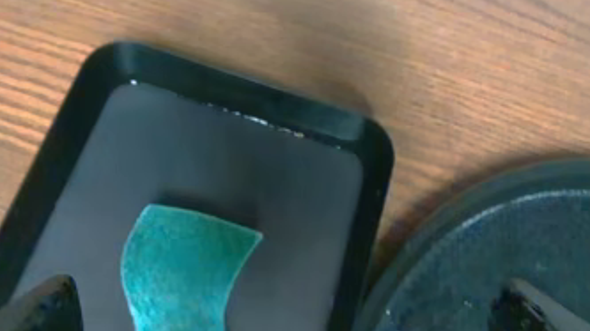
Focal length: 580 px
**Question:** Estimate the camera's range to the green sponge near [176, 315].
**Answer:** Approximately 30.1 cm.

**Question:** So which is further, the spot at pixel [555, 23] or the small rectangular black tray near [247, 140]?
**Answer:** The spot at pixel [555, 23].

